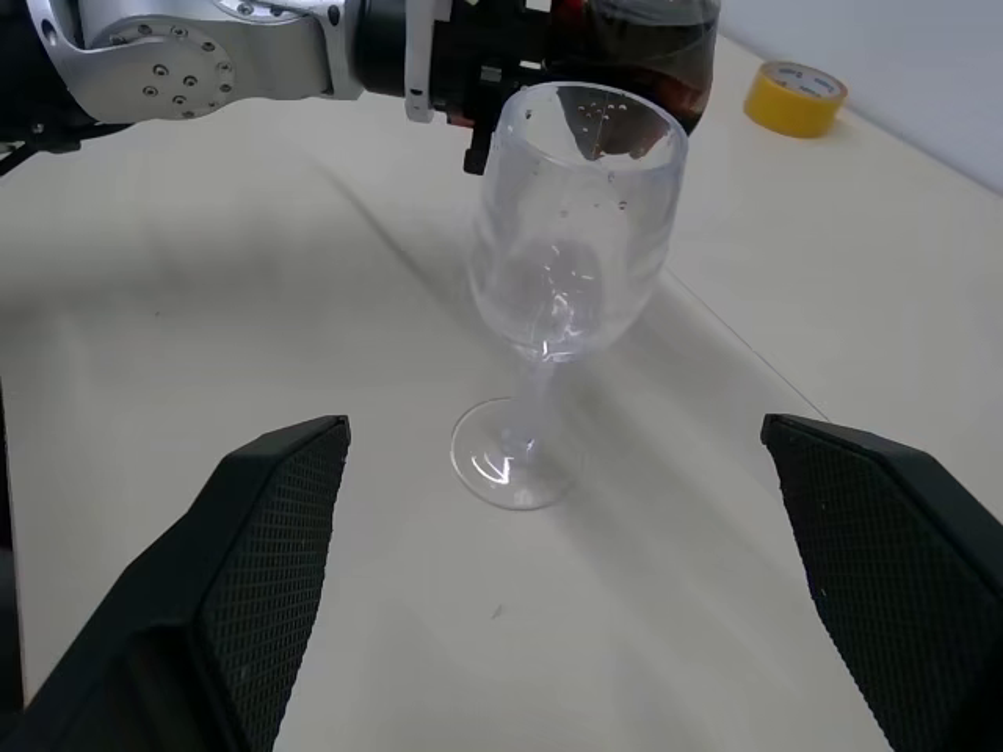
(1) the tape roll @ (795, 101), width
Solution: approx. 8.9 centimetres
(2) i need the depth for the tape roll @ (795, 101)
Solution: approx. 61.7 centimetres
